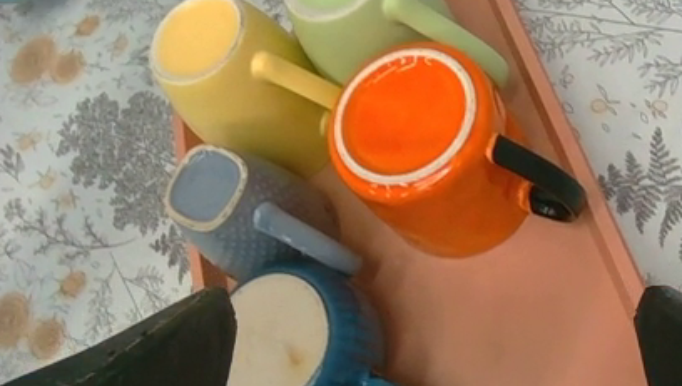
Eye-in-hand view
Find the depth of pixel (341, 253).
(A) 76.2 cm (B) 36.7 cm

(B) 36.7 cm

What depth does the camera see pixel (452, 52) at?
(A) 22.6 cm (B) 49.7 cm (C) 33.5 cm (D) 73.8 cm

(C) 33.5 cm

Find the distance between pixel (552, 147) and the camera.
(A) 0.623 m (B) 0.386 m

(B) 0.386 m

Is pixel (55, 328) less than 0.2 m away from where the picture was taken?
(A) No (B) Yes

(A) No

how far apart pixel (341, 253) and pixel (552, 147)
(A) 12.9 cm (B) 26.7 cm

(A) 12.9 cm

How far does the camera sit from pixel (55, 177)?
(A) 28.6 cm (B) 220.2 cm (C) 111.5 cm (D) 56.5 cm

(D) 56.5 cm

